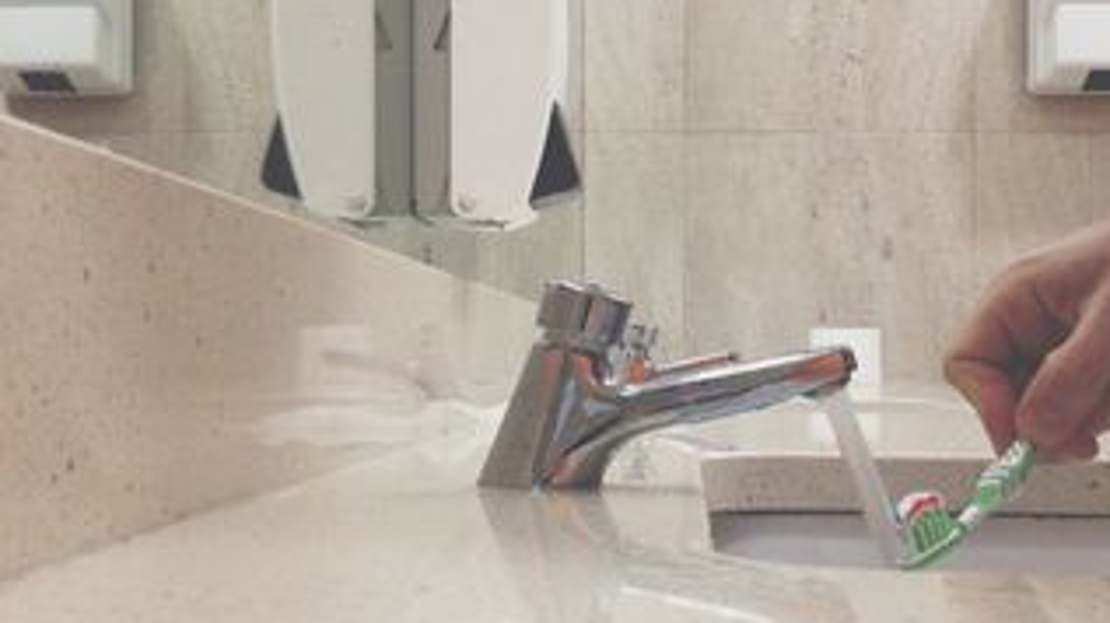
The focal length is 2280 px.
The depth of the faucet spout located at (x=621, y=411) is 41 inches.
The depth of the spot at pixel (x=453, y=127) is 54 inches.
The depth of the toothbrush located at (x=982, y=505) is 35 inches.
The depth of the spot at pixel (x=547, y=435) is 41 inches.
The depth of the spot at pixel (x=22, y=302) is 28 inches.
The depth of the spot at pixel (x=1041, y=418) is 33 inches.
